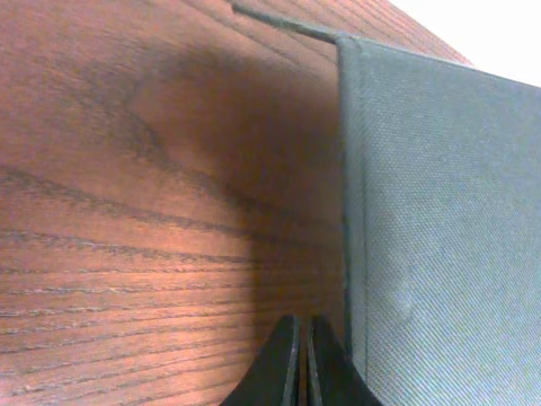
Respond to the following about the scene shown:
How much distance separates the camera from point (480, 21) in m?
0.276

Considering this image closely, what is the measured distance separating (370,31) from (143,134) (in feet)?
0.498

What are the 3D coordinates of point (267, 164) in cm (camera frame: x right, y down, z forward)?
(-0.1, -1.8, 17.5)

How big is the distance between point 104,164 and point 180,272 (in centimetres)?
5.0

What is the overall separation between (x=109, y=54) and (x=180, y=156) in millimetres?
43

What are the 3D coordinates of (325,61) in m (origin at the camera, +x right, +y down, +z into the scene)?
(0.030, -0.076, 0.195)

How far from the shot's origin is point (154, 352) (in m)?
0.146

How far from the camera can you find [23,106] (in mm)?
120

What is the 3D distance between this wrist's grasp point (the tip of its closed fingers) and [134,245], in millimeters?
76

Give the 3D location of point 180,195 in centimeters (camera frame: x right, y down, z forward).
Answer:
(-3.6, -0.3, 15.0)

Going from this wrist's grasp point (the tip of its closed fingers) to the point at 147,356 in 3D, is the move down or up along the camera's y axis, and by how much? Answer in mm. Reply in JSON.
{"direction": "down", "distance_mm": 25}

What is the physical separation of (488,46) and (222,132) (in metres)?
0.267

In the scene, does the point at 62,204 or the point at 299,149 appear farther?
the point at 299,149

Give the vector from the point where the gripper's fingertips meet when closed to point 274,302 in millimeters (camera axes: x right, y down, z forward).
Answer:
(-5, 15, 85)

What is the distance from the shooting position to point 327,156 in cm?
19.8

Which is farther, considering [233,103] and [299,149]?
[299,149]

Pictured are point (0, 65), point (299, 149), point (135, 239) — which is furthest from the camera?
point (299, 149)

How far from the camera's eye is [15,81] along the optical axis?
0.119 m

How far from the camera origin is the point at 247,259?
17.0 centimetres

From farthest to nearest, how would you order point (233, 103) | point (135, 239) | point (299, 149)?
point (299, 149)
point (233, 103)
point (135, 239)

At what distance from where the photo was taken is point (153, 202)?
14.5 cm

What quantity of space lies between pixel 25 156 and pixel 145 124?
0.040 meters

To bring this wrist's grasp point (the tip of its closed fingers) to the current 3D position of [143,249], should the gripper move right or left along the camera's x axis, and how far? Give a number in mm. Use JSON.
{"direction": "left", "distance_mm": 55}

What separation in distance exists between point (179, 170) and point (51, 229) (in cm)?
4.8

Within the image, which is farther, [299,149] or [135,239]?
[299,149]

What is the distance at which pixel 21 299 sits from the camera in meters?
0.121

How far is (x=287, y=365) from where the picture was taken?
6.7 cm
